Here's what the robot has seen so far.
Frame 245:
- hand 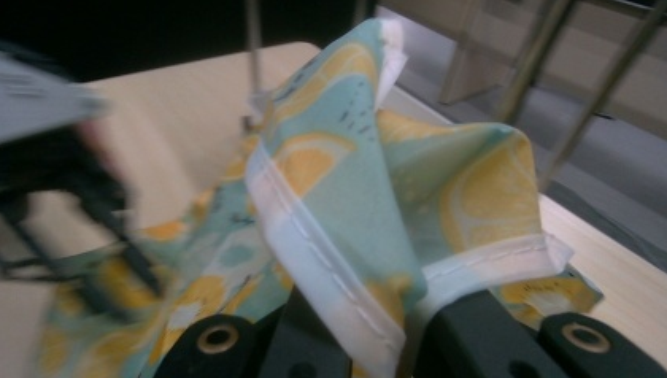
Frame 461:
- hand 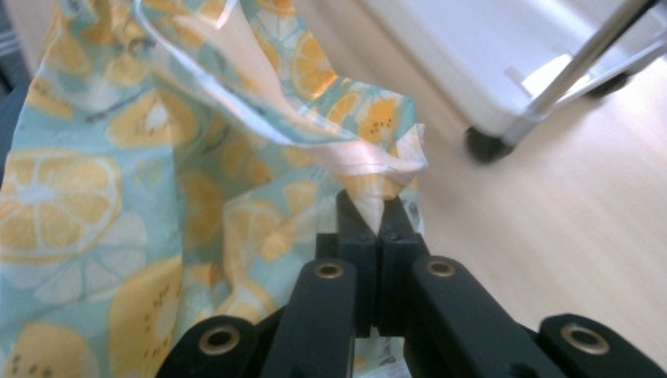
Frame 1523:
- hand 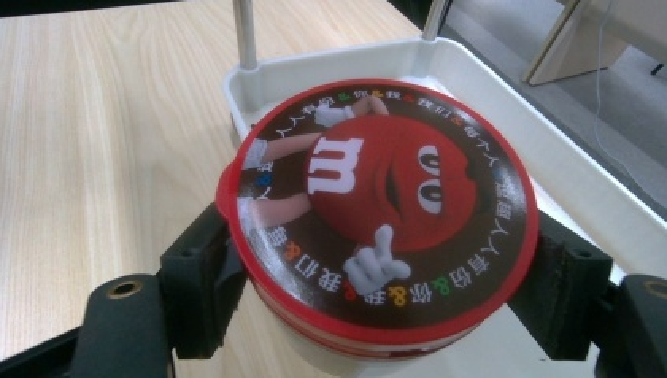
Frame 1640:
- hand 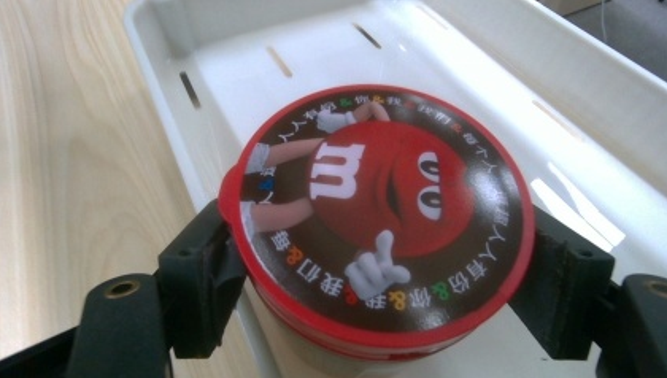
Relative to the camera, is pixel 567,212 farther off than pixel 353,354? yes
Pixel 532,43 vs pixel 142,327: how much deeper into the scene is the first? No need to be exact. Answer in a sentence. Measured from the camera, pixel 532,43 sits behind pixel 142,327 by 15 cm.
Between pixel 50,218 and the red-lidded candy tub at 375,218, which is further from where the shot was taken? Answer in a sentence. Of the red-lidded candy tub at 375,218 and pixel 50,218, the one farther from the camera is pixel 50,218.
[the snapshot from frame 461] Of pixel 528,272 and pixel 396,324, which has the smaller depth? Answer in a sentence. Of pixel 528,272 and pixel 396,324, the one in front from the camera's view is pixel 396,324.
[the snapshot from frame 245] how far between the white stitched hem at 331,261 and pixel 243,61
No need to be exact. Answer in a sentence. A string stretched from the white stitched hem at 331,261 to pixel 243,61 would measure 69 cm.
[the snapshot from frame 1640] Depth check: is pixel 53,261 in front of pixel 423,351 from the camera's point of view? no
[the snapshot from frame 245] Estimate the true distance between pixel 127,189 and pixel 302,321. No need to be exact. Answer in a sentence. Pixel 127,189 and pixel 302,321 sit about 21 cm from each other.
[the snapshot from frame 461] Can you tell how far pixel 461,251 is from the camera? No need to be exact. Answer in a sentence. Measured from the camera, pixel 461,251 is 28 cm away.
